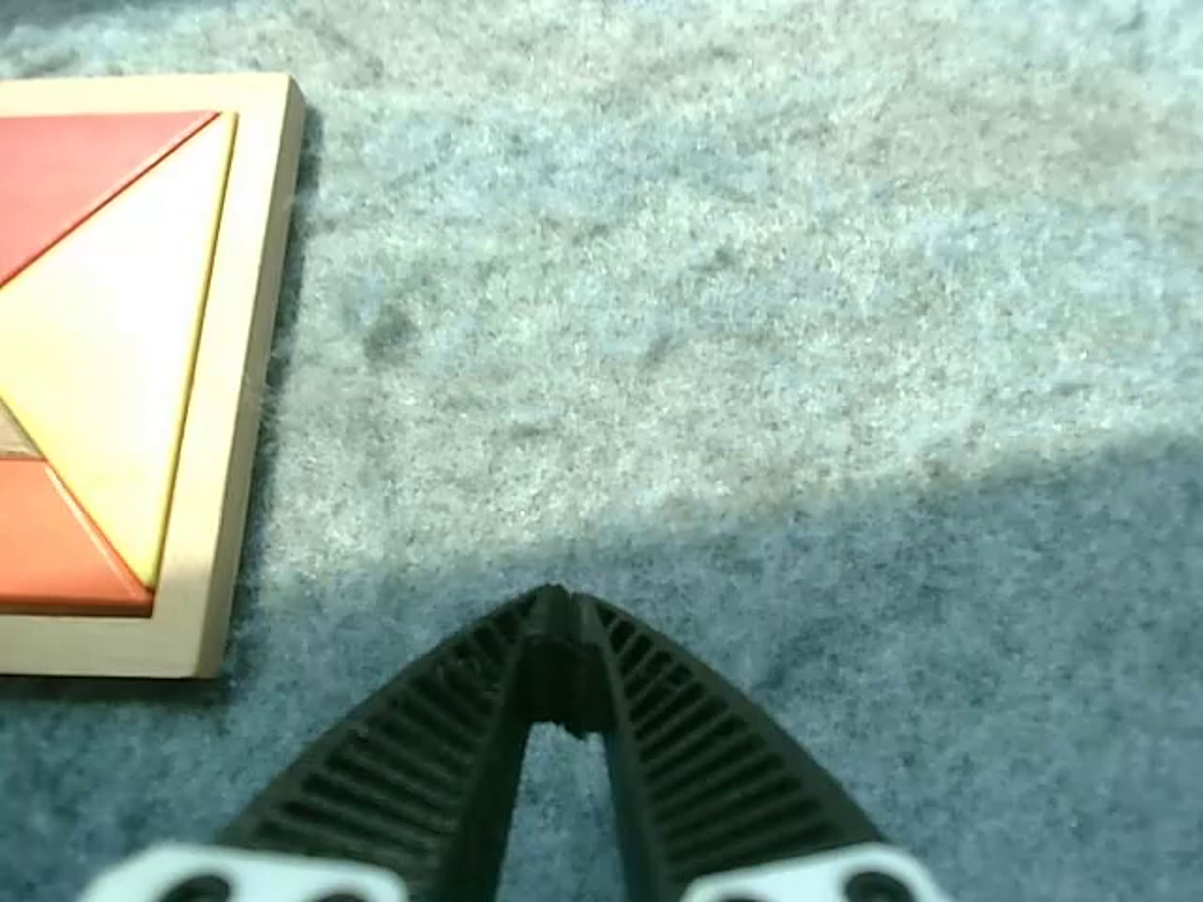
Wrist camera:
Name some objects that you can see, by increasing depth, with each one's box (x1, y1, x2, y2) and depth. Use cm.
- red triangle block: [0, 459, 152, 614]; 14.8 cm
- yellow triangle block: [0, 115, 235, 586]; 16.0 cm
- orange puzzle block: [0, 73, 305, 676]; 16.6 cm
- red triangle block: [0, 111, 216, 286]; 17.0 cm

